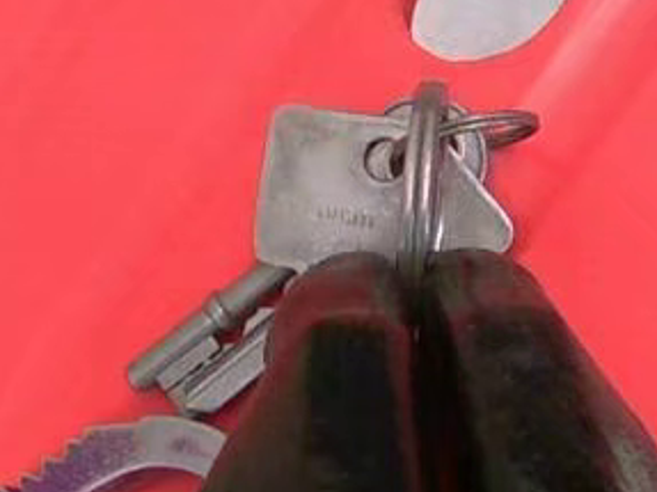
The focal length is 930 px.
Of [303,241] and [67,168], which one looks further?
[67,168]

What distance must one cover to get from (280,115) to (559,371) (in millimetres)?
63

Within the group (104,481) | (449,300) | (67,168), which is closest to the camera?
(449,300)

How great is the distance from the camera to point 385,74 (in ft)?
0.421

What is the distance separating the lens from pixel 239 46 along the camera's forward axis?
14.3 centimetres

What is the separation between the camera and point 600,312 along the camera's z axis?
0.105 meters

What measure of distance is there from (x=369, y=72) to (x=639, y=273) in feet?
0.156

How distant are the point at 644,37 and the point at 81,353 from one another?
0.296ft

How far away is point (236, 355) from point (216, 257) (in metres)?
0.016

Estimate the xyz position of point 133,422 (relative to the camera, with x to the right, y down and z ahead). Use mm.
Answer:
(-26, 24, 127)

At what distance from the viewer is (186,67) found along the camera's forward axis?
0.146m

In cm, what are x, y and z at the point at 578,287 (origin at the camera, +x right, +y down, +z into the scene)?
(2.9, 0.5, 10.7)

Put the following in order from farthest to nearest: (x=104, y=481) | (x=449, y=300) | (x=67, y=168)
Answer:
(x=67, y=168)
(x=104, y=481)
(x=449, y=300)

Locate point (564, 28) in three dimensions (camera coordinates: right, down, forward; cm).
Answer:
(3.1, -2.8, 11.9)

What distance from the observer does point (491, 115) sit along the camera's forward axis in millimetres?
115

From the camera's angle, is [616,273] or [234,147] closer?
[616,273]

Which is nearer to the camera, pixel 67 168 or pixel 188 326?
pixel 188 326

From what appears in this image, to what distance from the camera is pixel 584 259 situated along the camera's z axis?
108mm

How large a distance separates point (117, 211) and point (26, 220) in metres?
0.020

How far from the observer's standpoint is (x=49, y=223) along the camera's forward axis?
151 millimetres

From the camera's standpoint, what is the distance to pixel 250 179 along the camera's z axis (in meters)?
0.133

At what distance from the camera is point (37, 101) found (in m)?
0.161
